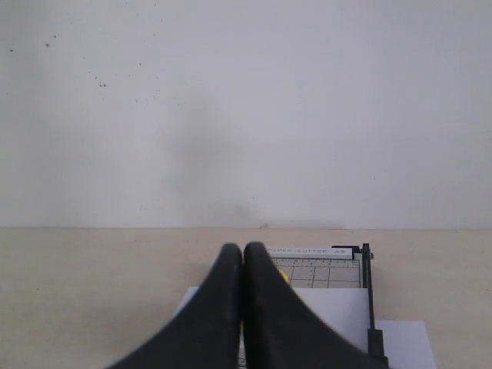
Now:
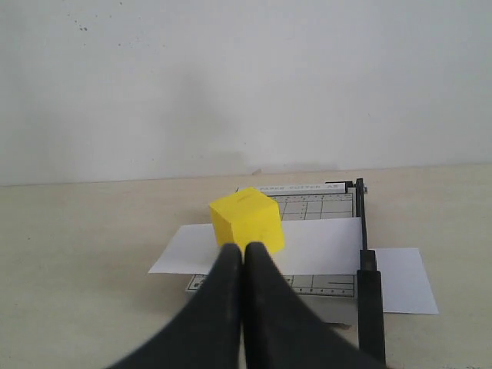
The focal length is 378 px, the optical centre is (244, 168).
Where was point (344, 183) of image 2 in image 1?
[351, 248]
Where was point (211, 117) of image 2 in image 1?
[222, 172]
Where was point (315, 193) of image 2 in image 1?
[322, 258]
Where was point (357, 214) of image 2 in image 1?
[364, 284]
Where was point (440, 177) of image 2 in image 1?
[444, 242]
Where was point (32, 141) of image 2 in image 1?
[46, 186]
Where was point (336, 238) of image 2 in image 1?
[343, 311]
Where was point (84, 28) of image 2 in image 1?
[103, 85]
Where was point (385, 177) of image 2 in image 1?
[390, 239]
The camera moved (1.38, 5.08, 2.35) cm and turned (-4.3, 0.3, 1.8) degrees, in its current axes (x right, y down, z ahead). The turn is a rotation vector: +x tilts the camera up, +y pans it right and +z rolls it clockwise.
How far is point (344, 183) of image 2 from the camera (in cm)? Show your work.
Match in image 1: (351, 248)
Lens distortion: small
With the camera's turn undone = (351, 248) rotated by (4.3, -0.3, -1.8) degrees = (350, 215)
Shift in y = 215 − 183 = 32 px
Pixels from centre = 215 − 168 = 47 px
Depth = (focal length × move down − pixels from centre × move ahead) ÷ shift = (378 × 5.08 − 47 × 2.35) ÷ 32 = (1920.24 − 110.45) ÷ 32 = 1809.79 ÷ 32 = 56.6 cm
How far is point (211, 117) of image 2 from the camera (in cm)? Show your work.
Match in image 1: (222, 172)
Lens distortion: small
With the camera's turn undone = (222, 172) rotated by (4.3, -0.3, -1.8) degrees = (220, 144)
Shift in y = 144 − 117 = 27 px
Pixels from centre = 144 − 168 = -24 px
Depth = (focal length × move down − pixels from centre × move ahead) ÷ shift = (378 × 5.08 − (-24) × 2.35) ÷ 27 = (1920.24 − (-56.4)) ÷ 27 = 1976.64 ÷ 27 = 73.2 cm
